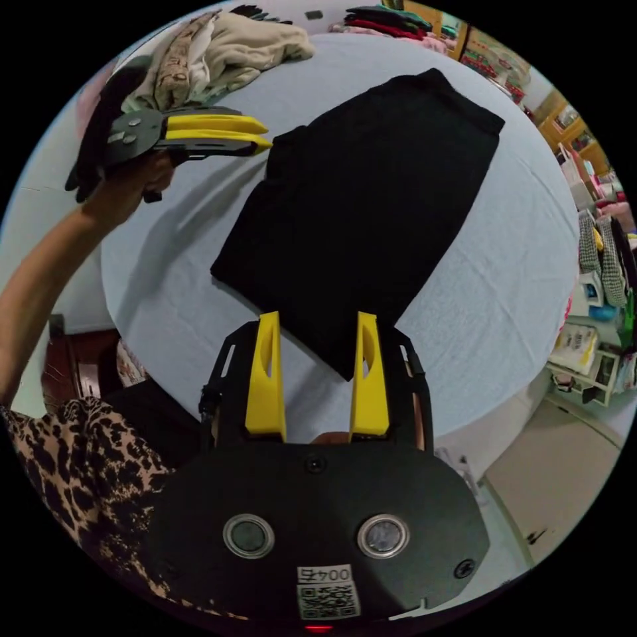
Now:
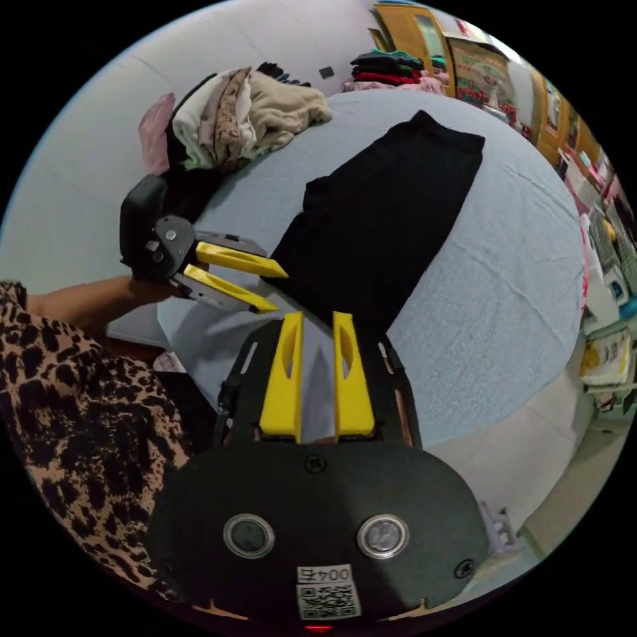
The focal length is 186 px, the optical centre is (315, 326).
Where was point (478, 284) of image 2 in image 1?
[473, 303]
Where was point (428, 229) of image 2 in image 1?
[433, 229]
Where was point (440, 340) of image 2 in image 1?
[424, 360]
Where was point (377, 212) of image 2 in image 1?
[372, 191]
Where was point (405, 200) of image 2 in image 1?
[409, 180]
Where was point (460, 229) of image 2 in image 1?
[467, 231]
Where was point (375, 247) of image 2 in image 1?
[367, 246]
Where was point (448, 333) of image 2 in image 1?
[433, 354]
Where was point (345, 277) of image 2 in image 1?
[325, 285]
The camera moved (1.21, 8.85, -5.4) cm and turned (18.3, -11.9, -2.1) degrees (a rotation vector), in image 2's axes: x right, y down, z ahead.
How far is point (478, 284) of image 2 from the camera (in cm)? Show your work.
In image 1: (473, 303)
Lens distortion: too large to triangulate
Depth ~ 19.5 cm
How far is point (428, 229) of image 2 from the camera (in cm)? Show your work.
In image 1: (433, 229)
Lens distortion: too large to triangulate
Depth ~ 22.2 cm
